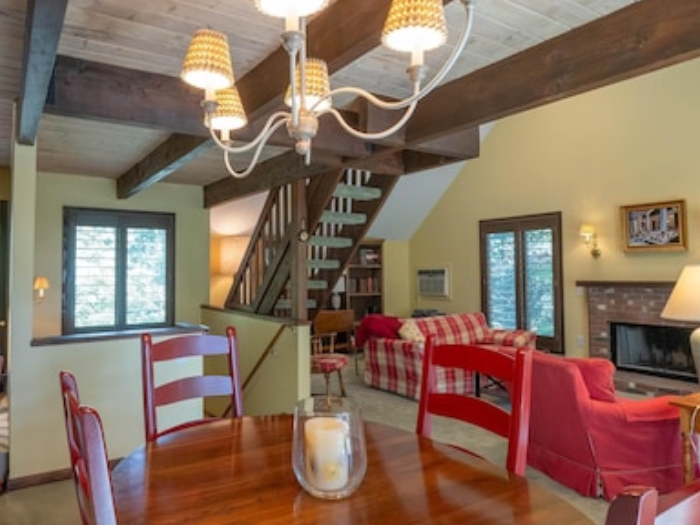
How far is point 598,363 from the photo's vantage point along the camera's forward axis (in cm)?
331

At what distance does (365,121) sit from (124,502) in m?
2.47

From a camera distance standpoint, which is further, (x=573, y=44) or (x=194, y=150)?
(x=194, y=150)

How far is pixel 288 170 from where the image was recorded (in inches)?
169

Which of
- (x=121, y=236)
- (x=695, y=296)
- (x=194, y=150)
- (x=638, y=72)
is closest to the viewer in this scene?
(x=638, y=72)

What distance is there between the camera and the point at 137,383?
3503 mm

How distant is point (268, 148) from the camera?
169 inches

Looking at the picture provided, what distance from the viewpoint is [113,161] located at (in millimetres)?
4576

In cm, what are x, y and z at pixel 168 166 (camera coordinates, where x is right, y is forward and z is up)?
(-142, 384, 74)

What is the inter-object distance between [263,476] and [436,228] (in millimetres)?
7623

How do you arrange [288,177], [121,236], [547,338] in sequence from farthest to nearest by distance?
[547,338], [121,236], [288,177]

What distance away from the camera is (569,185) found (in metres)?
7.09

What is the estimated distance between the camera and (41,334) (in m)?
5.07

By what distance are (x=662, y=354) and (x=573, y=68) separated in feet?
16.8

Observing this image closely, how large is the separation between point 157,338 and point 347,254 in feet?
9.06

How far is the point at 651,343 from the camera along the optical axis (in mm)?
6462

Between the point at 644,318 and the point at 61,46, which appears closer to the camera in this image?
the point at 61,46

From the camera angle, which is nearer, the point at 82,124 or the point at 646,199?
the point at 82,124

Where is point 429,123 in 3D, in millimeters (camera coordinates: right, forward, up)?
(451, 3126, 837)

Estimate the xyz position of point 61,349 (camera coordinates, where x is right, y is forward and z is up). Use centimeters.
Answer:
(-188, 317, -56)

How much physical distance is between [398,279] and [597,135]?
147 inches

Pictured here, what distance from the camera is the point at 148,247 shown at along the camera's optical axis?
18.6 feet

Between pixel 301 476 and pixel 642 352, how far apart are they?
634 cm
